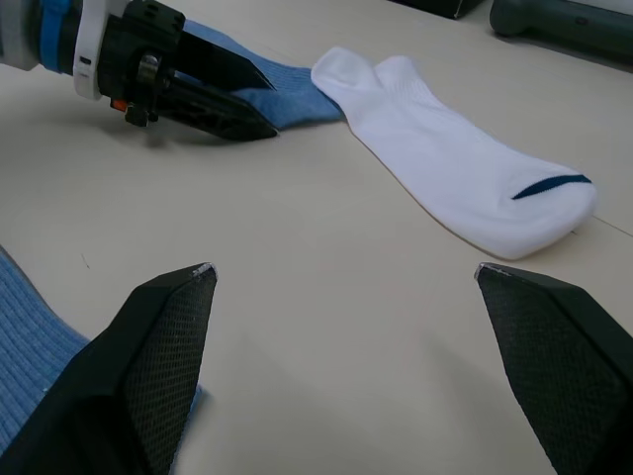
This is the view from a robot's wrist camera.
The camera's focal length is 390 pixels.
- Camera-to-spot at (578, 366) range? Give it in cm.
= 6.4
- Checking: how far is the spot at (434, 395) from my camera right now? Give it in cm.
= 12.3
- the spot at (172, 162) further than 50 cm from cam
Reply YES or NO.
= NO
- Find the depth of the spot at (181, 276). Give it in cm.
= 8.7
